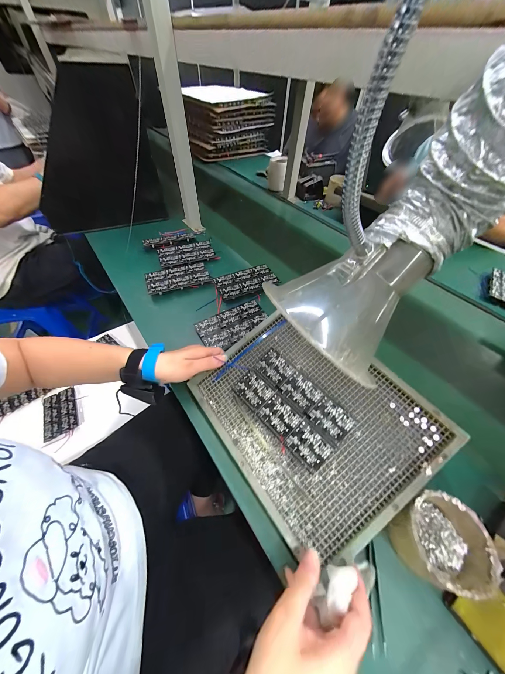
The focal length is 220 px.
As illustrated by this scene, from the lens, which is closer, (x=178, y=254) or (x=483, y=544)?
(x=483, y=544)

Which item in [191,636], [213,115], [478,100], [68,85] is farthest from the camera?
[213,115]

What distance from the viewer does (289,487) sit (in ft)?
0.94

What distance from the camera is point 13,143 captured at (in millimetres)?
1204

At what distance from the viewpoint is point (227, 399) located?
1.134ft

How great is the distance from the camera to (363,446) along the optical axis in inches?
11.16

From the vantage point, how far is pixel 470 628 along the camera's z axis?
235 mm

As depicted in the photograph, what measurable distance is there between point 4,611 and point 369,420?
37.4 centimetres

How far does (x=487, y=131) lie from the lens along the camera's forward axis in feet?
0.44

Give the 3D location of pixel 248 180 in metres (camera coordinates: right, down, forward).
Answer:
(-0.017, -0.752, 1.039)

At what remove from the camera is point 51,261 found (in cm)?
82.9

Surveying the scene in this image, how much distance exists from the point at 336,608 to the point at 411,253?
13.80 inches

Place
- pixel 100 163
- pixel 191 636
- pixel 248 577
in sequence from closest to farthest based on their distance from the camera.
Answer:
1. pixel 191 636
2. pixel 248 577
3. pixel 100 163

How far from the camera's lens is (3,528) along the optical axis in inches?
7.17

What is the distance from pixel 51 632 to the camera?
165mm

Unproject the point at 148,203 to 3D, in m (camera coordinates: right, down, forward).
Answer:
(-0.392, -0.507, 0.820)

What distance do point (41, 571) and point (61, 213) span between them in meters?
0.89

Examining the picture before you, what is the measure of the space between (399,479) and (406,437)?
5.0cm

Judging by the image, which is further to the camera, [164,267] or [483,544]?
[164,267]

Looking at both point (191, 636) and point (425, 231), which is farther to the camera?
point (191, 636)

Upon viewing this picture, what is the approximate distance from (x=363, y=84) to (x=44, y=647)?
5.133 ft

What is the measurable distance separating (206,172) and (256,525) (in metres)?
1.33

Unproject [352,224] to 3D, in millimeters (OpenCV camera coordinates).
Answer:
(79, -89, 172)
